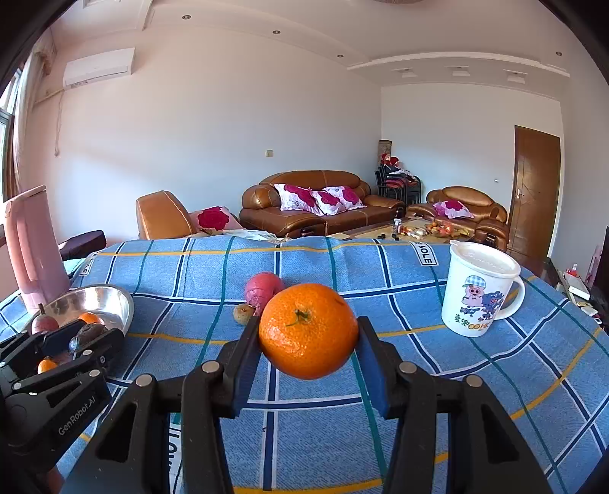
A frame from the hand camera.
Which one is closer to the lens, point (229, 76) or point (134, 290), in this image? point (134, 290)
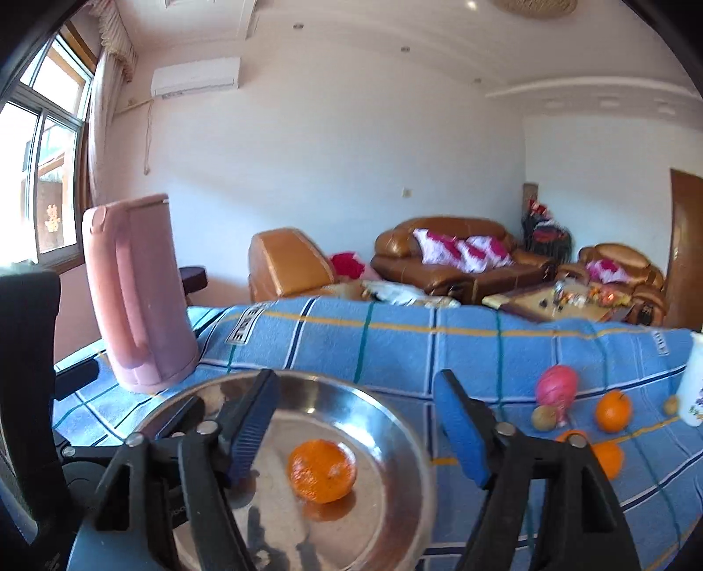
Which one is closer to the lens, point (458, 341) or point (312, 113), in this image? point (458, 341)
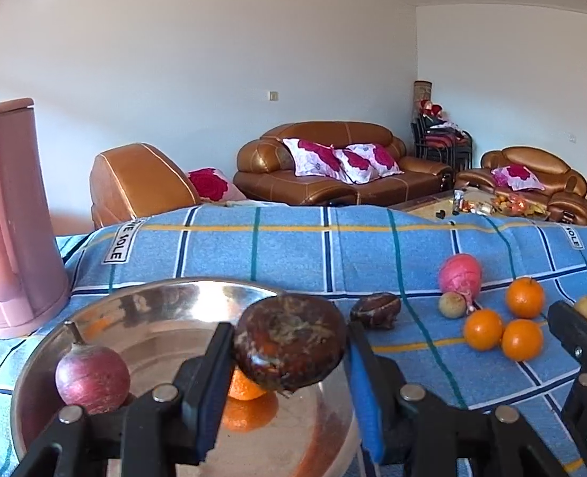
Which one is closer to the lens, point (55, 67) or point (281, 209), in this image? point (281, 209)
